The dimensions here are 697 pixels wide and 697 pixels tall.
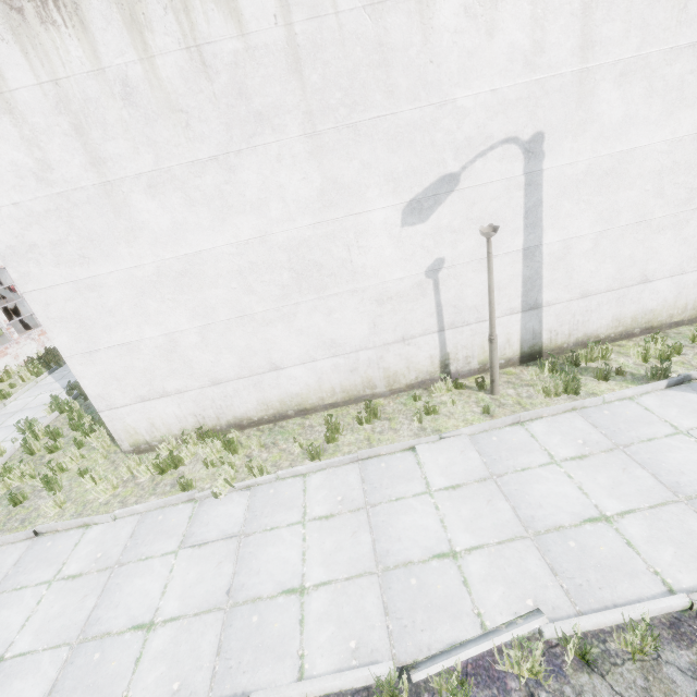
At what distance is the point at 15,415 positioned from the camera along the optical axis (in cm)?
1142

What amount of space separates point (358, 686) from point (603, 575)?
9.58ft

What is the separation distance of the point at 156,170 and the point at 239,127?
152 centimetres

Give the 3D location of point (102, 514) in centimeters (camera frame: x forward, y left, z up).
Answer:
(646, 456, -308)

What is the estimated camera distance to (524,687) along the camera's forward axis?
325cm

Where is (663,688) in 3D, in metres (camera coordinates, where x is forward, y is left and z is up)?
(3.06, -2.77, -2.99)

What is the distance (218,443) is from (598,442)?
6.92 metres

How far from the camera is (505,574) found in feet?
13.6

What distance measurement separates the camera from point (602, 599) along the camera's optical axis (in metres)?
3.72

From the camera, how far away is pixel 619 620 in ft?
11.4

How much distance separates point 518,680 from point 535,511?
1.96m

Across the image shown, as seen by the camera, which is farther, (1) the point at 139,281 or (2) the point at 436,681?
(1) the point at 139,281

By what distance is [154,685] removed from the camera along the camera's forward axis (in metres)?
3.89

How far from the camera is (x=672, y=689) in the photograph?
3.04 m

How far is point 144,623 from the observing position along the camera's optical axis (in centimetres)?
452

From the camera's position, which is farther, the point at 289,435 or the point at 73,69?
the point at 289,435

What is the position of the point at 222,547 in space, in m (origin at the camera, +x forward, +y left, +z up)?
(5.23, 1.89, -2.98)

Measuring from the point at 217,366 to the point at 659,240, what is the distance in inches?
367

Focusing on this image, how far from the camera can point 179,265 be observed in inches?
249

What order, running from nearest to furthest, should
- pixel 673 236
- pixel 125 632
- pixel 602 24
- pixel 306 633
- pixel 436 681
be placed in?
pixel 436 681 < pixel 306 633 < pixel 125 632 < pixel 602 24 < pixel 673 236

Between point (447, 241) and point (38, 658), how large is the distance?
28.1ft

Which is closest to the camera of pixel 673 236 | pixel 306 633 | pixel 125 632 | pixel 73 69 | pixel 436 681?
pixel 436 681
